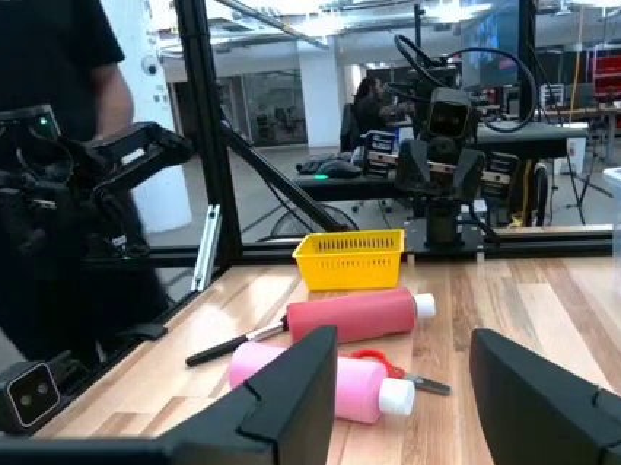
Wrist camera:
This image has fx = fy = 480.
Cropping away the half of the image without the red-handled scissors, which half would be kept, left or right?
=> right
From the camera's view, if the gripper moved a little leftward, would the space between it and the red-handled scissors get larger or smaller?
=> larger
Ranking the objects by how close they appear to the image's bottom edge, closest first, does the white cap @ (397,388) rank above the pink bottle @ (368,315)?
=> yes
